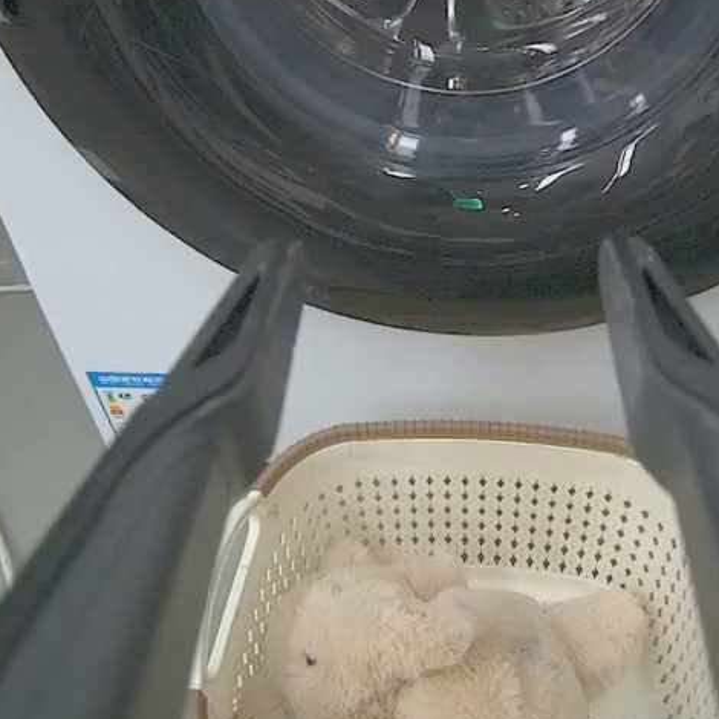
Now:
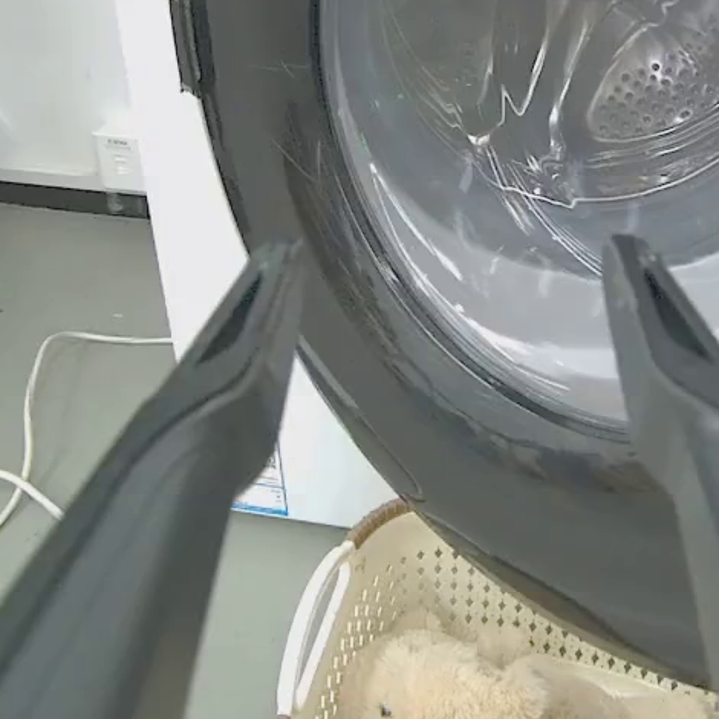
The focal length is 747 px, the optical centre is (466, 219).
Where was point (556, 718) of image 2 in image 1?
[486, 642]
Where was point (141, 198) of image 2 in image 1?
hidden
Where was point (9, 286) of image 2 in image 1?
out of view
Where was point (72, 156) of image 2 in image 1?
out of view
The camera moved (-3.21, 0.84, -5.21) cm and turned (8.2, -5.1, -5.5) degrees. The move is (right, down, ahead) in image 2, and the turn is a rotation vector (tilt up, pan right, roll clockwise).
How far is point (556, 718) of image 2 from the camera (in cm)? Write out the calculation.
Match in image 1: (486, 642)
Lens distortion: too large to triangulate
Estimated depth ≈ 44.0 cm
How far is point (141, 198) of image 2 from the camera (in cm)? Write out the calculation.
Match in image 1: hidden, so can't triangulate
Estimated depth ≈ 120.0 cm
